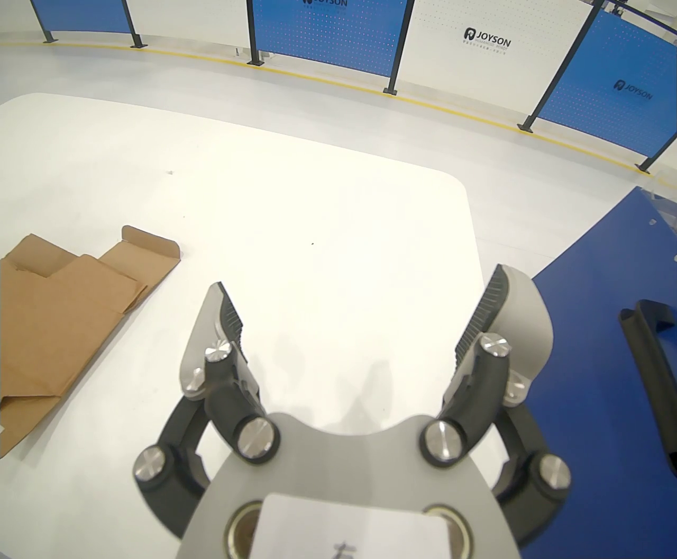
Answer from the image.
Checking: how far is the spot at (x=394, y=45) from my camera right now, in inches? Estimated at 95.8 in.
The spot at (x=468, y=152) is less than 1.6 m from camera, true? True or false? False
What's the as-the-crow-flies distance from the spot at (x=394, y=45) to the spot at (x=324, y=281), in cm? Roughly 312.8 cm in a straight line.
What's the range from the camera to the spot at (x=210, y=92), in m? That's 2.219 m.
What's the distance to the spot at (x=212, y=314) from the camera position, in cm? Looks like 9.1 cm.
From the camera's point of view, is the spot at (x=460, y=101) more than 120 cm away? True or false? True
